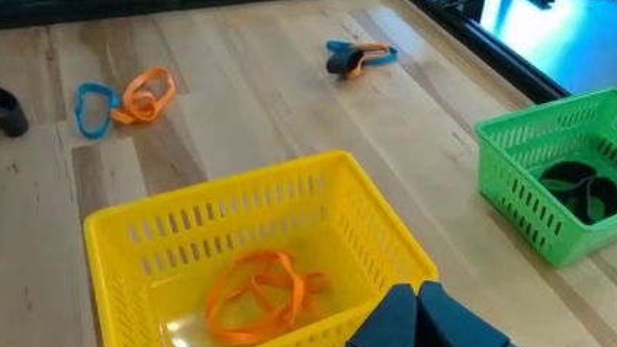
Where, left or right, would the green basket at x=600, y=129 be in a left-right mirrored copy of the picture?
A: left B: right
A: left
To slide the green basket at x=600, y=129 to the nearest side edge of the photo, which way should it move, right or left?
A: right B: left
A: right
